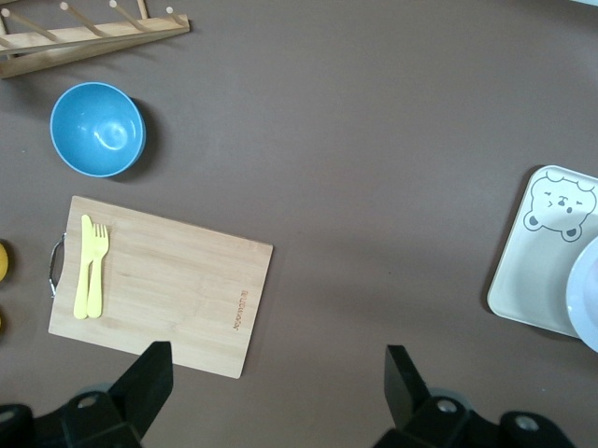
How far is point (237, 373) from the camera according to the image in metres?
0.615

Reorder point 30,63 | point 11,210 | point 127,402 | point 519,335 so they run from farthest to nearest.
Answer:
point 519,335 > point 11,210 > point 30,63 > point 127,402

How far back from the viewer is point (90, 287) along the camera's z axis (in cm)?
58.4

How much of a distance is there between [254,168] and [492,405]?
58.9 cm

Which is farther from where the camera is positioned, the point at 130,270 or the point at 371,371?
the point at 371,371

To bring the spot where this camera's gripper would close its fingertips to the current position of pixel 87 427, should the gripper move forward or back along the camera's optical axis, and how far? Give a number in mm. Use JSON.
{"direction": "back", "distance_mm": 72}

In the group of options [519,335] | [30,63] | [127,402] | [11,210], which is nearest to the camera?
[127,402]

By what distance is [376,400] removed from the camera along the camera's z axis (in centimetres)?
63.5

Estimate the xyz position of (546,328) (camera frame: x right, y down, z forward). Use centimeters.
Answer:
(42.1, 17.3, 61.9)

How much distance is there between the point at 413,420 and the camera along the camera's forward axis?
0.103 m

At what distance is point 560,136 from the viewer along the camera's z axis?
1.932ft

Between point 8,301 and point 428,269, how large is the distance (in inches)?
27.83

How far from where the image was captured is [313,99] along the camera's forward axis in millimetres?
574

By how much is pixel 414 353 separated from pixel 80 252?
583 mm

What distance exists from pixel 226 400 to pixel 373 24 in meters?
0.670

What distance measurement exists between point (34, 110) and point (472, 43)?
2.303ft

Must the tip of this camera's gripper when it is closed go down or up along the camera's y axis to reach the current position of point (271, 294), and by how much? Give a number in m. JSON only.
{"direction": "down", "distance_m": 0.050}

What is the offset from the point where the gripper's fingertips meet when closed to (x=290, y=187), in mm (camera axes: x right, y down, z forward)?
(-9, -129, 425)

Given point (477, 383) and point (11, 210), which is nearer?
point (11, 210)

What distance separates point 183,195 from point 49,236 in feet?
0.763

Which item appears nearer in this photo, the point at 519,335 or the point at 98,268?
the point at 98,268

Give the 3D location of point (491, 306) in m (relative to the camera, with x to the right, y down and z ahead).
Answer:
(0.322, 0.133, 0.609)

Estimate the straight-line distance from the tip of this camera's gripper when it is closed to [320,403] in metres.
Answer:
0.532

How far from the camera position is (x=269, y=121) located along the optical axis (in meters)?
0.576

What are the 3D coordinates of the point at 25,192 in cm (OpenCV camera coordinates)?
(-44.8, -5.7, 58.2)

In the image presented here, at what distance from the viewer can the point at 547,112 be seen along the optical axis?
22.98 inches

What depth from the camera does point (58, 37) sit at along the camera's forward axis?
50.0 centimetres
